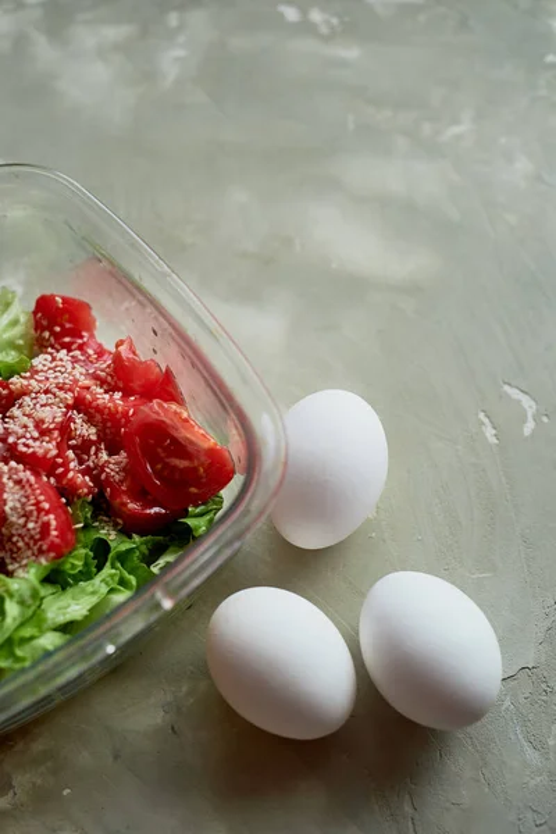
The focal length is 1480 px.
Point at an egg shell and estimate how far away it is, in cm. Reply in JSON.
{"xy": [330, 469], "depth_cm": 50.7}
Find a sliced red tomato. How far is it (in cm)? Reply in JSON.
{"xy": [175, 456], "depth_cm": 50.6}
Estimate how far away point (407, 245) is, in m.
0.615
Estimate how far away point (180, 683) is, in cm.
51.8
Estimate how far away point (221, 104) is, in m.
0.649
